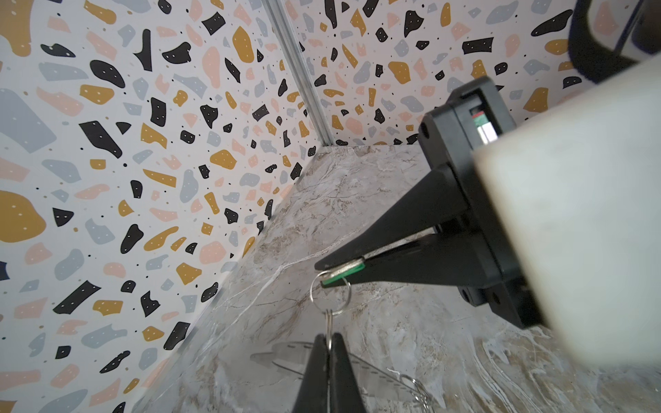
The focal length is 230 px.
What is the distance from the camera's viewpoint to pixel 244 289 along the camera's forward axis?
51.7 cm

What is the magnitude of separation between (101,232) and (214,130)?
0.898ft

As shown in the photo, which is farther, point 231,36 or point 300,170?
point 300,170

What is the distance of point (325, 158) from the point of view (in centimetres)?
72.4

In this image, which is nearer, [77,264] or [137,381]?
[77,264]

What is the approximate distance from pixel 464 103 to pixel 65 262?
54.1cm

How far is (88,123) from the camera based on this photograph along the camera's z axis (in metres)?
0.36

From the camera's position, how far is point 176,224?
0.48m

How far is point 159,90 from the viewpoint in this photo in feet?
1.40

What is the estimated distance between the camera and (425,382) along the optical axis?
0.997 feet

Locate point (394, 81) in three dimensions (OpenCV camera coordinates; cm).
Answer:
(17.4, -32.4, 58.4)

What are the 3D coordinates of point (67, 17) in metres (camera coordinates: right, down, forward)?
(-0.368, -0.270, 0.331)

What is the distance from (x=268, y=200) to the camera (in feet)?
2.18

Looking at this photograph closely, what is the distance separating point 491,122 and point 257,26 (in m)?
0.66

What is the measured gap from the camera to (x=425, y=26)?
479 millimetres

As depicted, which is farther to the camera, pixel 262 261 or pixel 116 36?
pixel 262 261

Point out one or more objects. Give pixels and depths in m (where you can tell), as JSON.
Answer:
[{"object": "small ring", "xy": [327, 320]}, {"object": "flat green key", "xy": [341, 274], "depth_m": 0.116}, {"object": "big ring", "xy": [331, 295]}]

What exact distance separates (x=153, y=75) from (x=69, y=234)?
0.28 metres
